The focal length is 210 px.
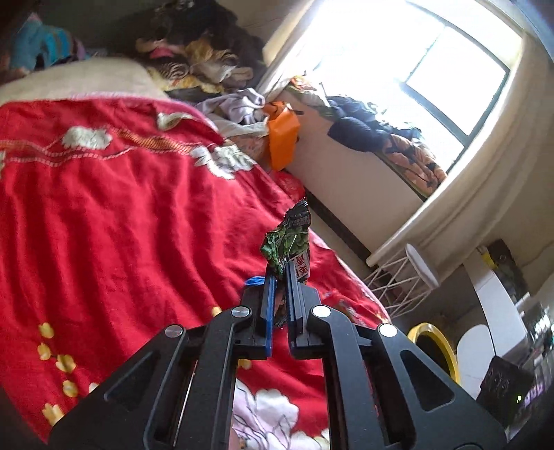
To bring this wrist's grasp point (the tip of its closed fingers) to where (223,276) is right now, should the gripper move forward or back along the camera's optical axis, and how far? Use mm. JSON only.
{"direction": "forward", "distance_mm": 87}

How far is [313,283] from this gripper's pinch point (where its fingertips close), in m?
0.194

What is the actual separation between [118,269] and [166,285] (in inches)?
1.88

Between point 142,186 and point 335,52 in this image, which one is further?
point 335,52

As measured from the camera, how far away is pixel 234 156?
44.4 centimetres

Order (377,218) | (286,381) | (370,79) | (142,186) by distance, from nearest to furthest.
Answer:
(286,381), (142,186), (377,218), (370,79)

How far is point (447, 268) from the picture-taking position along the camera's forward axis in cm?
105.5

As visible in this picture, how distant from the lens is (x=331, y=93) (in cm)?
164.4

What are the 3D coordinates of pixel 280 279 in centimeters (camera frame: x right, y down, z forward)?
(0.2, 3.1, 11.0)

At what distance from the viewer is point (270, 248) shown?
114 millimetres

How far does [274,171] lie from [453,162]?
55.00 inches

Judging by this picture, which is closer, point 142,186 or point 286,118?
point 142,186

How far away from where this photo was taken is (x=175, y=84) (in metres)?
1.086

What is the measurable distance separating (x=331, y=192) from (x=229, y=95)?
100.8cm

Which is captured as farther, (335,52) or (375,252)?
(335,52)

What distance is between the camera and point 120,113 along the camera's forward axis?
13.28 inches

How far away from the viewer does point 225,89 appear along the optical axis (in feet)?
4.438

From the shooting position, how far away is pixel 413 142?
116.5 centimetres

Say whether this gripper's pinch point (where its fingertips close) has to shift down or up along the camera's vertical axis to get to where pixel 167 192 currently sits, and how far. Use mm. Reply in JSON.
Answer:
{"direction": "up", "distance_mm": 71}

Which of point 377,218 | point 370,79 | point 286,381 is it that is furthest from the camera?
point 370,79

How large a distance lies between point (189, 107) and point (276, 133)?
0.851 metres

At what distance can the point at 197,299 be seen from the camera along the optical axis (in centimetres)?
17.8

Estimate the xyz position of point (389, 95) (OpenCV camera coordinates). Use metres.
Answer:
(1.127, -1.263, 1.655)

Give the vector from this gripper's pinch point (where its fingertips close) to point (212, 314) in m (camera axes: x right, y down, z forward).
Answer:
(-0.058, 0.050, 0.044)

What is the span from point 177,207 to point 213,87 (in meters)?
1.451

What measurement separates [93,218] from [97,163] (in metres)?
0.107

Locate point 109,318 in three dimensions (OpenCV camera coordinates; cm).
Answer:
(-12.8, 7.5, 11.2)
